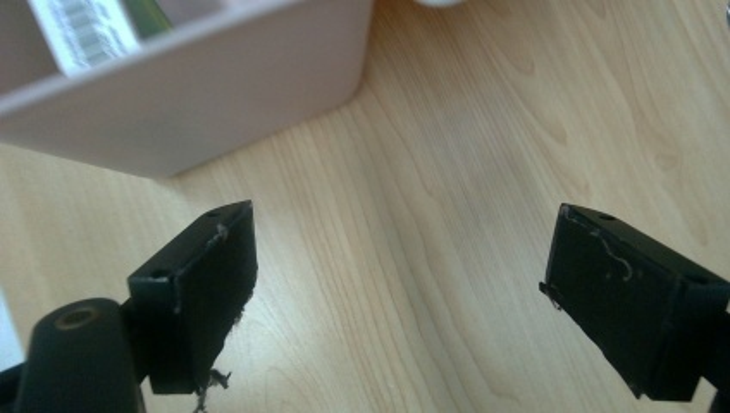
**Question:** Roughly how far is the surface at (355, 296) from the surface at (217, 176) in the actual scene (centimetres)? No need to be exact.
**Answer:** 11 cm

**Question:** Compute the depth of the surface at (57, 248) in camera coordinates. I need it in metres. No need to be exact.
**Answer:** 0.22 m

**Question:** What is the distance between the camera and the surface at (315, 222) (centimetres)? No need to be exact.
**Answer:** 23 cm

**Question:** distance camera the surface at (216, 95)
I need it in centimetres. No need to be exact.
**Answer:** 15 cm

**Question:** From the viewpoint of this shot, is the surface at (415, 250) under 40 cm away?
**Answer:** yes

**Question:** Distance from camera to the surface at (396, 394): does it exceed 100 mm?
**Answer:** yes

